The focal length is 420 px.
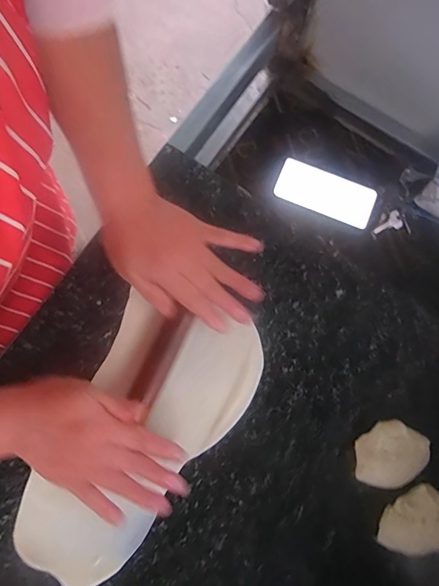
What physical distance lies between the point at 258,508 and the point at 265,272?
24.2 cm

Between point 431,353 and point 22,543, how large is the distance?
1.484 feet

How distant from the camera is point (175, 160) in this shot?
0.495 meters

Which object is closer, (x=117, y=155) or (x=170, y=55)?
(x=117, y=155)

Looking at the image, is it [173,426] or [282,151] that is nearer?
[173,426]

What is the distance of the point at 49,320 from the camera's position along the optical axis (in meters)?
0.448

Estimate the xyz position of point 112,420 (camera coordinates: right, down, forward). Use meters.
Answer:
(-0.098, 0.116, 0.380)

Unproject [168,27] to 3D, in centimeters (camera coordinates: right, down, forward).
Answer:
(-17.8, -93.4, 152.8)

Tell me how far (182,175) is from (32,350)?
254mm

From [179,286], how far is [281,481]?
220 mm

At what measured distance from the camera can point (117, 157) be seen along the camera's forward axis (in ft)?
1.251

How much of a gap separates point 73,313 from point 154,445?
0.165m

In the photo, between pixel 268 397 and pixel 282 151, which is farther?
pixel 282 151

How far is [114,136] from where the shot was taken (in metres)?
0.377

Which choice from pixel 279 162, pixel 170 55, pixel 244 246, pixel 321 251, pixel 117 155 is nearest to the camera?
pixel 117 155

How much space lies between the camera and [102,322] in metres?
0.450

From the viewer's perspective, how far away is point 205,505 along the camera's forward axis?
0.410m

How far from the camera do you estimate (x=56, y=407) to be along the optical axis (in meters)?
0.368

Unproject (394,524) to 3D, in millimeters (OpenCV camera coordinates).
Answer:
(165, 218, 389)

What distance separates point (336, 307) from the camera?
18.05 inches

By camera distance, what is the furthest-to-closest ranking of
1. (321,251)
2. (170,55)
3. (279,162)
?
1. (170,55)
2. (279,162)
3. (321,251)

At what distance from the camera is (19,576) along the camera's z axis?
0.393 m

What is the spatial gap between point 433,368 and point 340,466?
0.142 m
